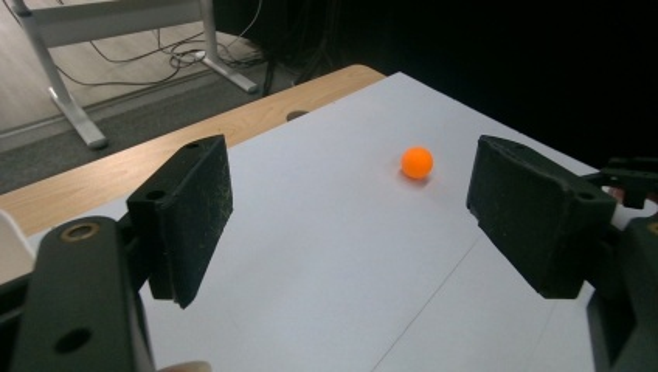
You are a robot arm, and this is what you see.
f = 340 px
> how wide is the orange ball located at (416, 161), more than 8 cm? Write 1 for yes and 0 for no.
0
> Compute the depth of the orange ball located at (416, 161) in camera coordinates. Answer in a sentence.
The orange ball located at (416, 161) is at a depth of 16.5 in.
